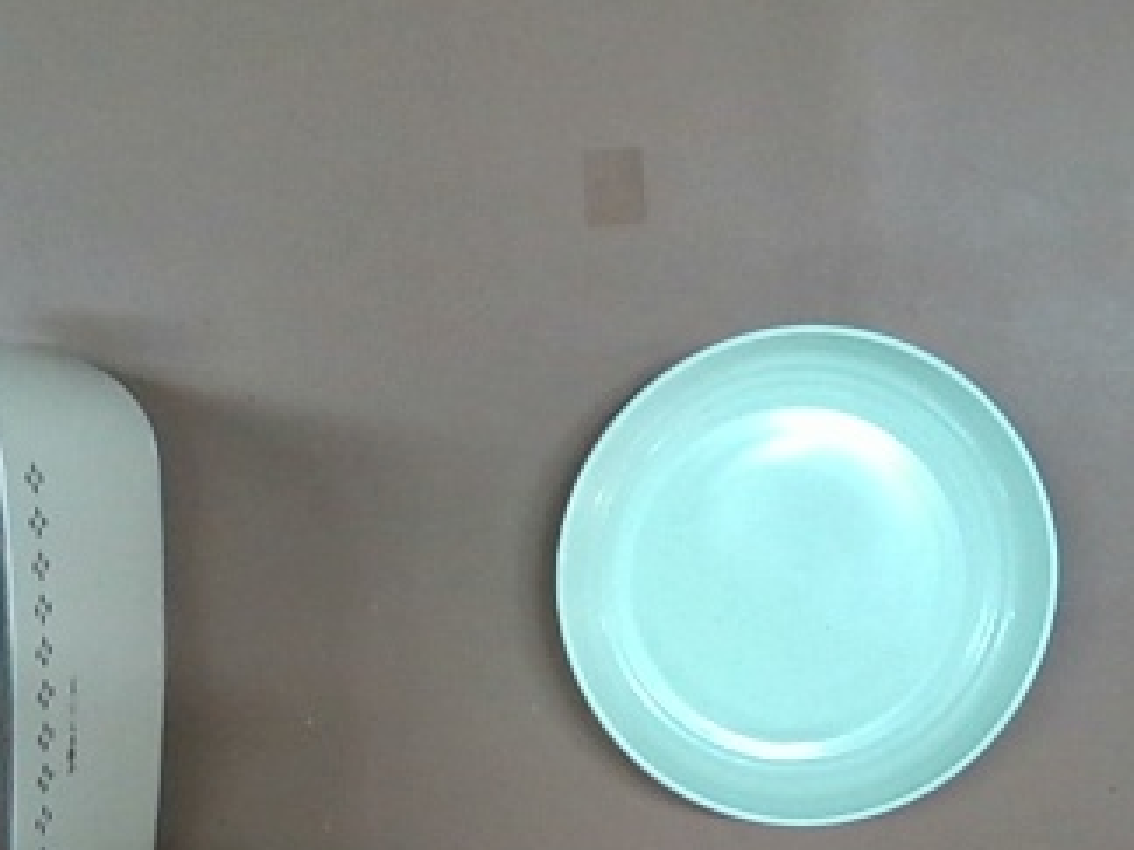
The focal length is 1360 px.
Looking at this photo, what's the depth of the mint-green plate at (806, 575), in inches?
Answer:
21.7 inches.
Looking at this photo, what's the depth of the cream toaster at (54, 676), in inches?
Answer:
16.5 inches.
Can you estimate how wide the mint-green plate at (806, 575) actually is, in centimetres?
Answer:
20.0 centimetres.
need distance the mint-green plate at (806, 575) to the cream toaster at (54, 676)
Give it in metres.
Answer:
0.291 metres.
